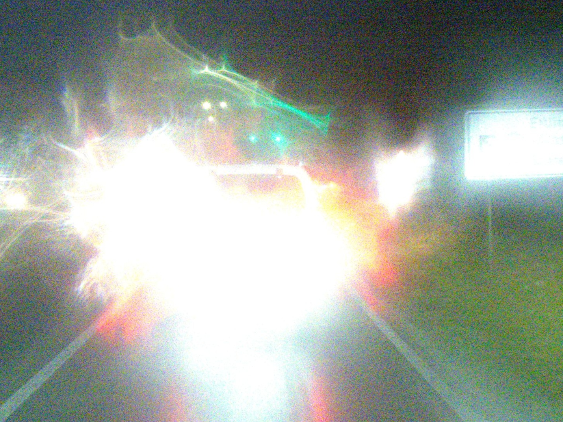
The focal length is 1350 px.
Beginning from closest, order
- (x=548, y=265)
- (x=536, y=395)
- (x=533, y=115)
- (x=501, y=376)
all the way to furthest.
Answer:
(x=536, y=395) → (x=501, y=376) → (x=548, y=265) → (x=533, y=115)

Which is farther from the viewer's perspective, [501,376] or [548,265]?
[548,265]

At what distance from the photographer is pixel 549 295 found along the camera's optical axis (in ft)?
45.7

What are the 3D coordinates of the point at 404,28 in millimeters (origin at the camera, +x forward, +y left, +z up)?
(17561, -1591, 2360)

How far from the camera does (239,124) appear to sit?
13819 mm

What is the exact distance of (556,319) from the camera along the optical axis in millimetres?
12861

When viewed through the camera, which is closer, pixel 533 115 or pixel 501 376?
pixel 501 376

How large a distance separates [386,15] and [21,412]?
961 cm

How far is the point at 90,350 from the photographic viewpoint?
13.4m

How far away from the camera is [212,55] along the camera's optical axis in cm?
1368

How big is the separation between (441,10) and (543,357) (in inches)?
281

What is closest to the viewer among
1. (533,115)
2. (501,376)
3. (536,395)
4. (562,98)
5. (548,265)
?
(536,395)

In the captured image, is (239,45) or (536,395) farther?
(239,45)

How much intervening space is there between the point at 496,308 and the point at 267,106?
12.0ft

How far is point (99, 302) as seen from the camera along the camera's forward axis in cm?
1371

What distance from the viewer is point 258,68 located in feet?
45.4

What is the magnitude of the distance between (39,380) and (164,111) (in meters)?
3.90

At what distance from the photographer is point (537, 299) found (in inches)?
571

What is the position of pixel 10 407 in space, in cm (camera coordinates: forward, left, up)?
(937, 188, -136)

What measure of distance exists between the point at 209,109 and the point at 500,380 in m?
4.97

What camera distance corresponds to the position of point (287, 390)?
13.7 meters

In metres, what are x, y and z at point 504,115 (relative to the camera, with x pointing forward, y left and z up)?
(17.40, -2.87, 1.22)

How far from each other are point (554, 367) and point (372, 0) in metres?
7.48
